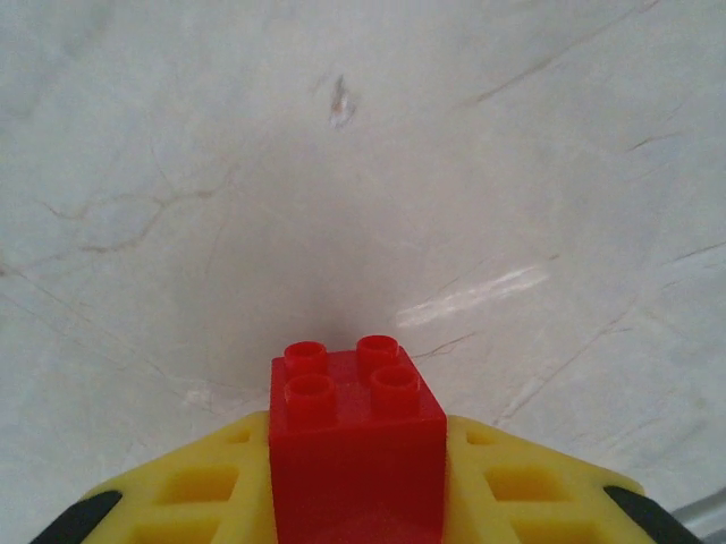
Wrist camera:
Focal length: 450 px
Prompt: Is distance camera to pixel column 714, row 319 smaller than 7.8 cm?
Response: nope

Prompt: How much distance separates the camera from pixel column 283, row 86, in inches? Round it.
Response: 4 in

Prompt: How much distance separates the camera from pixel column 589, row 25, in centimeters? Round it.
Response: 12 cm

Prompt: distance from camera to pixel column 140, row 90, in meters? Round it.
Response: 0.10 m

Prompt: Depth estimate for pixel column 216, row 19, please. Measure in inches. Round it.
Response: 4 in

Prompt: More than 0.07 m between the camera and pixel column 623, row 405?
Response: yep

